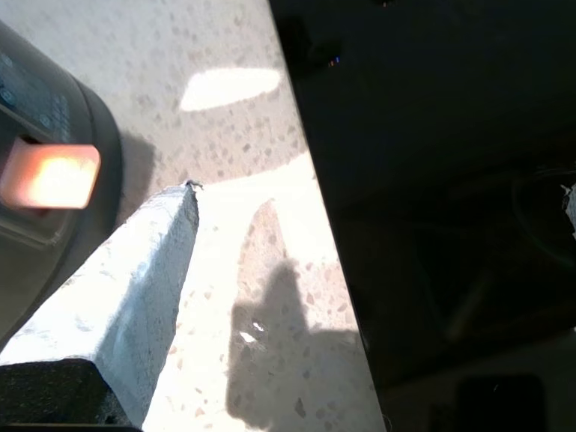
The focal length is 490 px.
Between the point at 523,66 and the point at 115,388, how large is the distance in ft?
0.449

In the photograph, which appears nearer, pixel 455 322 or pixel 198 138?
pixel 455 322

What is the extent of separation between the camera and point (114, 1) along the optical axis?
223 millimetres

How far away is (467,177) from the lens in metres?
0.133

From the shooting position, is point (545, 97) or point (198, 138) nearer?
point (545, 97)

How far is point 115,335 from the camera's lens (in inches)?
2.54

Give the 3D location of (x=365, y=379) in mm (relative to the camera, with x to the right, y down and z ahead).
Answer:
(20, 43, 125)

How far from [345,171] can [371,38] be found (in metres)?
0.050

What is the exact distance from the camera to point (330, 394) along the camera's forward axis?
12.8 centimetres

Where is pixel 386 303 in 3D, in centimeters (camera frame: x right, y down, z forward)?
(2.7, 2.4, 13.0)

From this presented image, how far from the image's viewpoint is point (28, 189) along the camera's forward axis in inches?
5.64

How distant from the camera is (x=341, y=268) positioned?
0.454 ft

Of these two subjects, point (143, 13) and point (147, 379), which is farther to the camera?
point (143, 13)

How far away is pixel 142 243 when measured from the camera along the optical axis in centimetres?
7.9

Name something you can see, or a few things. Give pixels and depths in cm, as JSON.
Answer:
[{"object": "lit orange switch", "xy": [48, 174], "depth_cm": 14.5}]

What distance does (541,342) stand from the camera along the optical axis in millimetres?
84

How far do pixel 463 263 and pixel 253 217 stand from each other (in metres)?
0.066

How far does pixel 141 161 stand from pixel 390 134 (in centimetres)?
9.0
